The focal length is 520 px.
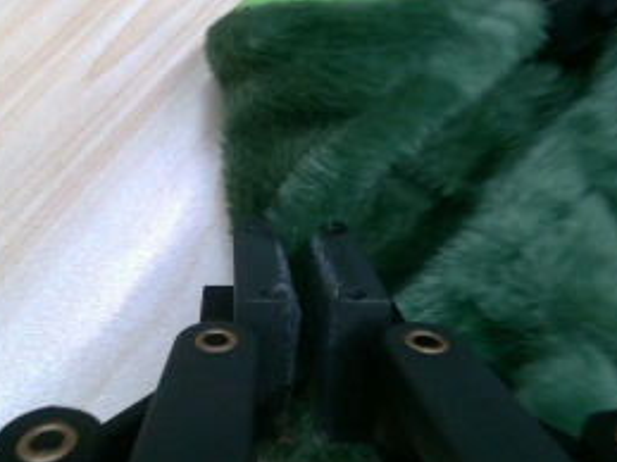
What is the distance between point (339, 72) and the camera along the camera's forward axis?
0.091m

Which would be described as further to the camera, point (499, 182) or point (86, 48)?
point (86, 48)

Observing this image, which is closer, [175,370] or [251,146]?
[175,370]

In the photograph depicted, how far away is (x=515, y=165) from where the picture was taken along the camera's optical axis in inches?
4.02

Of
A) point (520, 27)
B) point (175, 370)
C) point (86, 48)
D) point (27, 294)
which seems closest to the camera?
point (175, 370)

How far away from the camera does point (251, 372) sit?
0.208 ft

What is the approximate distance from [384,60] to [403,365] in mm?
56

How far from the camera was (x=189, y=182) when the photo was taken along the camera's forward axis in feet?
0.427

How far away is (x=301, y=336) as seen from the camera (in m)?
0.088

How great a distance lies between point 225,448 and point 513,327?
0.169ft

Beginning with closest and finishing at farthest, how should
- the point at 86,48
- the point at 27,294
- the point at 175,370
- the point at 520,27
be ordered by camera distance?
the point at 175,370 → the point at 520,27 → the point at 27,294 → the point at 86,48

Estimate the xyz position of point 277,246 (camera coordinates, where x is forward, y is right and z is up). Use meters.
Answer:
(0.090, -0.006, -0.003)

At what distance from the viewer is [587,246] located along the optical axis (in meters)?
0.100

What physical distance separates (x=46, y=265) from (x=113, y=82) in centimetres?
5.5

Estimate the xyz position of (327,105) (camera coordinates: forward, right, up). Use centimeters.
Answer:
(9.1, 0.3, 2.2)

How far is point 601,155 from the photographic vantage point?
0.380 ft

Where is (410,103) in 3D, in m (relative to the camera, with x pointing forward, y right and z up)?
(0.093, 0.017, 0.022)

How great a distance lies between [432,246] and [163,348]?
6.2 centimetres

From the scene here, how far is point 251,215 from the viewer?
99 millimetres

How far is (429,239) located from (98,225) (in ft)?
0.252

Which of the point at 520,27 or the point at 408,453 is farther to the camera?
the point at 520,27

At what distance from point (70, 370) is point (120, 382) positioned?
0.037 feet

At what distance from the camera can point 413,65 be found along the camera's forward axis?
0.315 ft
